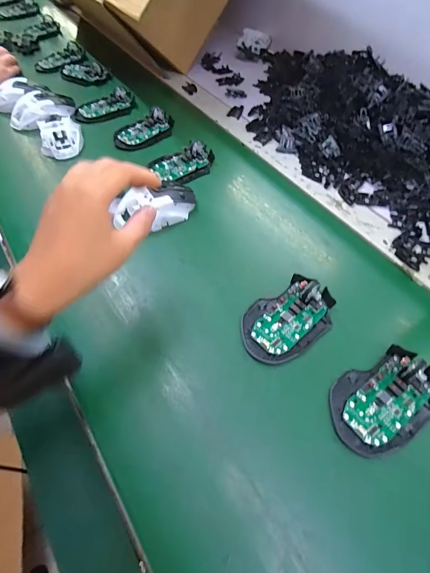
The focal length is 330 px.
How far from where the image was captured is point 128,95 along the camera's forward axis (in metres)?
0.63

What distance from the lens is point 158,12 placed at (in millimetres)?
575

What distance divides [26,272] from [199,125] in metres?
0.47

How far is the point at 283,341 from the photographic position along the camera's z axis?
34.4cm

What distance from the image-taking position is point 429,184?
48.3 centimetres

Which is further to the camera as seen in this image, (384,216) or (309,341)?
(384,216)

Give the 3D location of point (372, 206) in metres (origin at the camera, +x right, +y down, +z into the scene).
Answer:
(0.226, -0.115, 0.473)

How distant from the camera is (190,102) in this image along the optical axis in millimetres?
635

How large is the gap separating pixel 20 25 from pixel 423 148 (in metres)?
0.98

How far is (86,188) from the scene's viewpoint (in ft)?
0.79

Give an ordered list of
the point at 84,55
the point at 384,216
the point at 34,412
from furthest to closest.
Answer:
1. the point at 84,55
2. the point at 384,216
3. the point at 34,412

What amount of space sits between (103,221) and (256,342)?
0.636 ft

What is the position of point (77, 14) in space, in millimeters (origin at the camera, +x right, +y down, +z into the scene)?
(-385, -765, 924)

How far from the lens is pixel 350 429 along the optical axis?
29.8 cm

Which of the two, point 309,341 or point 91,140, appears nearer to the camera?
point 309,341

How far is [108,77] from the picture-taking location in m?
0.69

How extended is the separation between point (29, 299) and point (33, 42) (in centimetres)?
83.1

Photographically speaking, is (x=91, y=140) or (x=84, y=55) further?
(x=84, y=55)

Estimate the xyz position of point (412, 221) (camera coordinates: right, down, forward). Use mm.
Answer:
(271, -90, 453)

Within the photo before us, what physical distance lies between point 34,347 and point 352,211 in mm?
425

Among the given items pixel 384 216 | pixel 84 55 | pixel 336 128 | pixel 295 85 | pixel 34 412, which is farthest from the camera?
pixel 84 55

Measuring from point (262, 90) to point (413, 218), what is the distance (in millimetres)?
408

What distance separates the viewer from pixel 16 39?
77.5 centimetres
